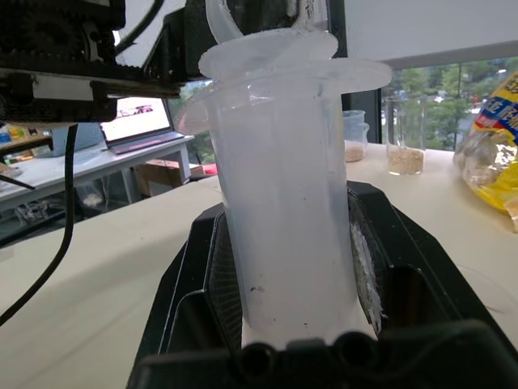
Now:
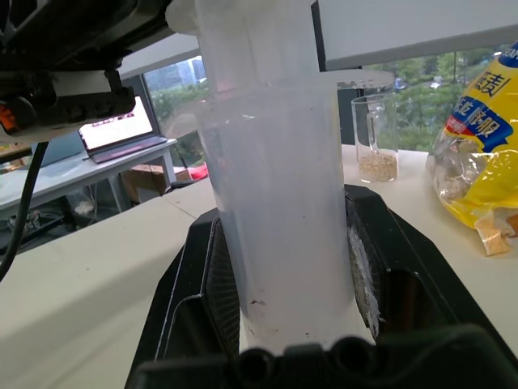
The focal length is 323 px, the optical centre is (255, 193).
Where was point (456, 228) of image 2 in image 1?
[482, 213]
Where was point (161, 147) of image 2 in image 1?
[178, 142]
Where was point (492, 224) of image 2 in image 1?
out of view
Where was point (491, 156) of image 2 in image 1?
out of view
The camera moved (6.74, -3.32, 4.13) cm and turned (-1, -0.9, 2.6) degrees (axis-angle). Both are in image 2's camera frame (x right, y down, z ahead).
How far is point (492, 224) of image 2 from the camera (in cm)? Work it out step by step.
In image 1: out of view, so can't triangulate
Estimated depth: about 28.0 cm
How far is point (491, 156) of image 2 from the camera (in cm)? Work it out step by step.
In image 1: out of view, so can't triangulate
Estimated depth: about 27.9 cm
